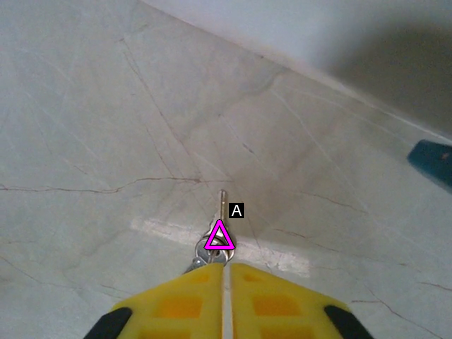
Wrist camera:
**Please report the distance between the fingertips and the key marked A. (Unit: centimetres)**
2.0 cm.

